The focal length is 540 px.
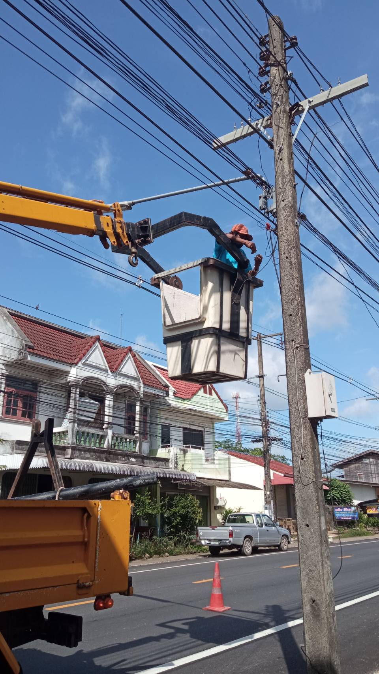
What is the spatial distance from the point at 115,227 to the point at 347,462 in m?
50.4

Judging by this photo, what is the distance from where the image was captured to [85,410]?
20.6 m

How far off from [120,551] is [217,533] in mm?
17340

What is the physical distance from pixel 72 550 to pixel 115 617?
585 centimetres

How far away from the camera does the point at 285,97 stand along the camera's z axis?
22.5 ft

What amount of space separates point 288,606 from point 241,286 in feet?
22.5

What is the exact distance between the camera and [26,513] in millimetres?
3414

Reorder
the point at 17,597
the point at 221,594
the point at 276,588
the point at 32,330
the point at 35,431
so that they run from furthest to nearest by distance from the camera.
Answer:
the point at 32,330, the point at 276,588, the point at 221,594, the point at 35,431, the point at 17,597

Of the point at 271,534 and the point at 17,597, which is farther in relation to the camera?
the point at 271,534

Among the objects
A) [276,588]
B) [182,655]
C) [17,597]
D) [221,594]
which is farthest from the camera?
[276,588]

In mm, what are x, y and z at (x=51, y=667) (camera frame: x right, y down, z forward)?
(-1531, 3669, 5949)

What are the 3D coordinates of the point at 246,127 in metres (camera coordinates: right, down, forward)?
(0.97, -3.55, 9.12)

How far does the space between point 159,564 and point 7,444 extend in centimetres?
639

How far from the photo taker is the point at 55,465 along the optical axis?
187 inches

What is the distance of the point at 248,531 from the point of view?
21172 millimetres

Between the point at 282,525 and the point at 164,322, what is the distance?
29119 millimetres

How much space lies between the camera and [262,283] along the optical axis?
5.58 m

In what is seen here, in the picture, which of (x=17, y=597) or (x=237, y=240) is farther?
(x=237, y=240)

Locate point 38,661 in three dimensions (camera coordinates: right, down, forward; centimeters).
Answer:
(-174, 374, 617)

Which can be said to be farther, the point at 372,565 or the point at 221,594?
the point at 372,565

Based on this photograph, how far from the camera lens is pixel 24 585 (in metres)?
3.35

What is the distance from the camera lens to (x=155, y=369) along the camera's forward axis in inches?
1011

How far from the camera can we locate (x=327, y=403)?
5.33m
